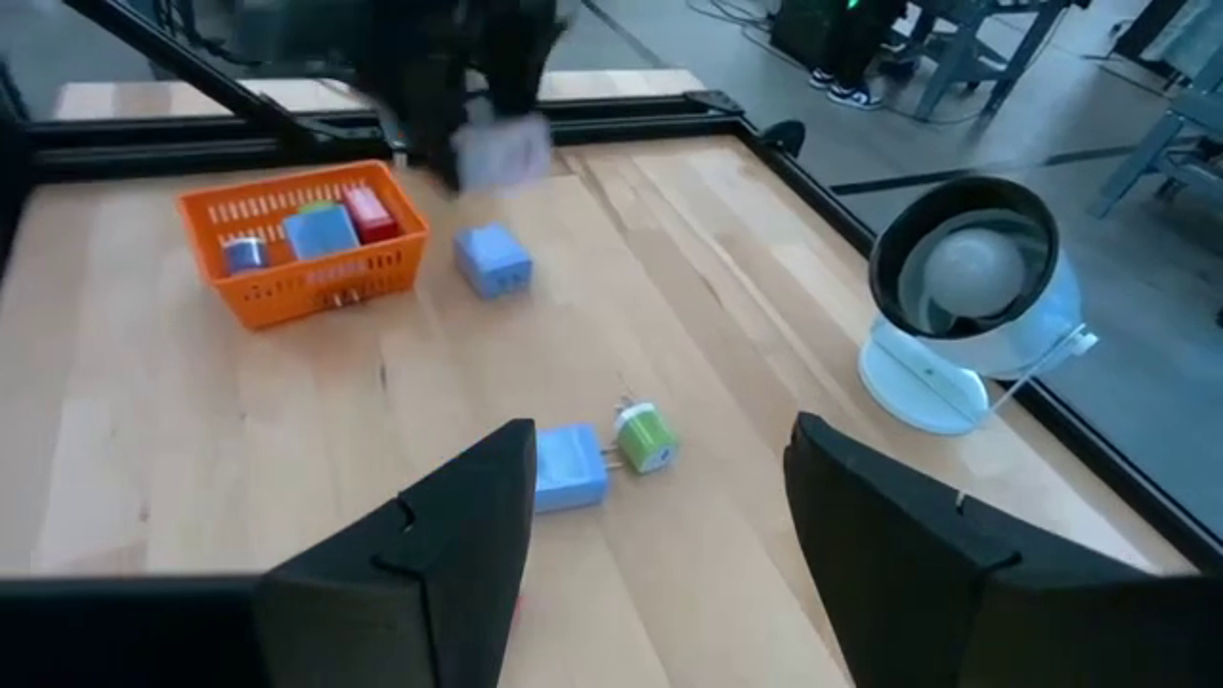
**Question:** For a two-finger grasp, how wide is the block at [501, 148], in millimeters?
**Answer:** 32 mm

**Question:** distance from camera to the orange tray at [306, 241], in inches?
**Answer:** 17 in

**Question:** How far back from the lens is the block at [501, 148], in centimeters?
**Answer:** 30 cm

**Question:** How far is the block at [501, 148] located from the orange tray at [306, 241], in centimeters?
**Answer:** 22 cm

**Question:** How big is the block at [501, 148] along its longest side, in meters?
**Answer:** 0.05 m

